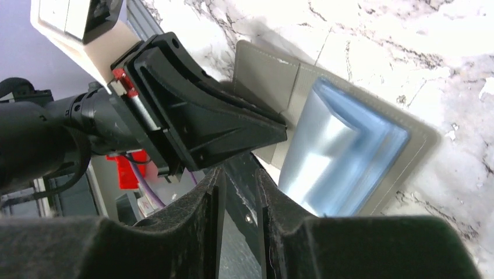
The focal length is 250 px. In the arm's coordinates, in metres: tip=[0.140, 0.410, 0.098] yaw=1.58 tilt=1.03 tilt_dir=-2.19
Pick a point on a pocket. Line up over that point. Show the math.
Pocket: pixel (343, 151)
Where the gripper would land: (308, 149)
Error right in the picture ≈ 0.025 m
Error up in the picture ≈ 0.005 m
Picture right, in the arm's axes = (cos(yaw), sin(yaw)) = (cos(1.58), sin(1.58)) = (-0.009, 1.000)
Picture up, in the arm's axes = (-sin(yaw), cos(yaw)) = (-1.000, -0.009)
Move = error right · picture right + error up · picture up = 0.025 · (-0.009, 1.000) + 0.005 · (-1.000, -0.009) = (-0.005, 0.025) m
Goal = tip + move = (0.140, 0.410) + (-0.005, 0.025) = (0.135, 0.435) m
Length of the move = √((-0.005)² + 0.025²) = 0.025 m
Lined up before the move (within 0.02 m)? 0.025 ≥ 0.02, so no
